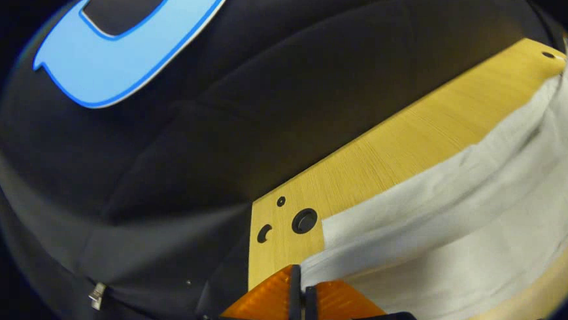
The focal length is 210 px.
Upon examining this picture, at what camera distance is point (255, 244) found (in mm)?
399

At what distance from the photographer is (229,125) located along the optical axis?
0.308m

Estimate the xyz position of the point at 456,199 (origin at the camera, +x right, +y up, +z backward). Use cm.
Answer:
(20.1, -5.0, -18.0)

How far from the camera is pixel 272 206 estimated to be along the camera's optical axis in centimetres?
44.6

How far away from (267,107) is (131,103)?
203 mm

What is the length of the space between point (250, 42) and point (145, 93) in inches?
6.18

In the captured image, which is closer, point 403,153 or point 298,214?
point 403,153

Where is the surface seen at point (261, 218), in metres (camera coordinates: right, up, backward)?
(-0.051, -0.145, -0.443)

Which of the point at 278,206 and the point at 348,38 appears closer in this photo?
the point at 348,38

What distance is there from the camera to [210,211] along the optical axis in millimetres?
458

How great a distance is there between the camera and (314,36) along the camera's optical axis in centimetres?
22.8

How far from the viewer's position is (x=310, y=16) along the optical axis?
0.666 feet

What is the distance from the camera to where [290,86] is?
282mm

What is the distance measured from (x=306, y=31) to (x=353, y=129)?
9.11 inches

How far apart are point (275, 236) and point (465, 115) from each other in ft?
1.485

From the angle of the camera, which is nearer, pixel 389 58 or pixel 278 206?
pixel 389 58

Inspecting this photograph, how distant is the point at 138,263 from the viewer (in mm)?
364

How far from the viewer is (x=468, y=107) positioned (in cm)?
27.2

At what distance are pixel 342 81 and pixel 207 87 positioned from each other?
0.194 m

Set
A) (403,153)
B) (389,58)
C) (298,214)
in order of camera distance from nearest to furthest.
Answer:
(389,58), (403,153), (298,214)

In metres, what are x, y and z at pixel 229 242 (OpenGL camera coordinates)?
(-0.142, -0.233, -0.480)

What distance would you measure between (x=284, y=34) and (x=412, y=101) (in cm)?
29.7

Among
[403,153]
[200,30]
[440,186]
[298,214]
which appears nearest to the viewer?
[200,30]
